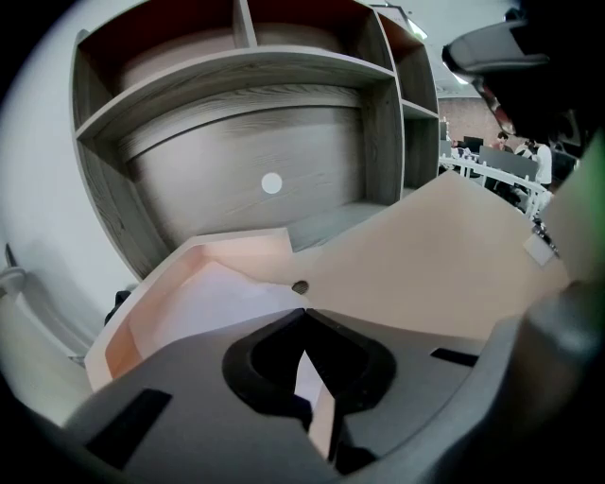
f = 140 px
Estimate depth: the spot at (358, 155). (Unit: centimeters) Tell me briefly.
In camera coordinates, the spot at (358, 155) has a depth of 37.6 cm.

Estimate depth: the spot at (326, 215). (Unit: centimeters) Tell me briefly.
In camera coordinates, the spot at (326, 215) has a depth of 38.5 cm.

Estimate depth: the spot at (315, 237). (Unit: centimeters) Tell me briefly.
In camera coordinates, the spot at (315, 237) has a depth of 30.1 cm.

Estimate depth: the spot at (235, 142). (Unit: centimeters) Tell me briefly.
In camera coordinates, the spot at (235, 142) has a depth of 25.3 cm.

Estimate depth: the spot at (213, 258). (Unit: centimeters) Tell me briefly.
In camera coordinates, the spot at (213, 258) has a depth of 26.4 cm.

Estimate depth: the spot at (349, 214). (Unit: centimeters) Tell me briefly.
In camera coordinates, the spot at (349, 214) has a depth of 37.1 cm.

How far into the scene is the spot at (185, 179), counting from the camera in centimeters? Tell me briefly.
The z-distance from the camera to the spot at (185, 179) is 24.5 cm.

